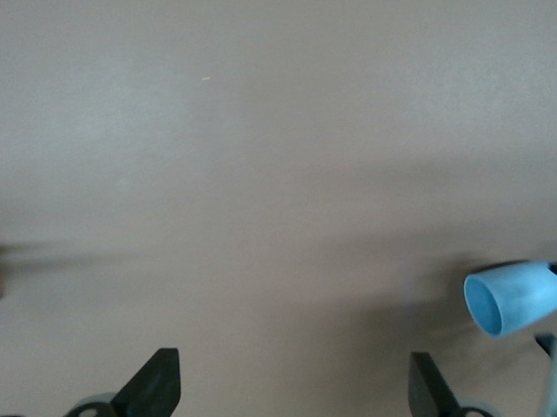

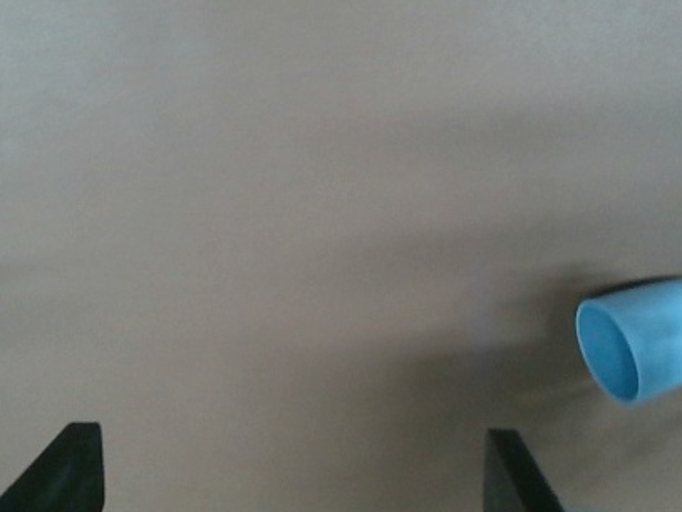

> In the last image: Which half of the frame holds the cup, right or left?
right
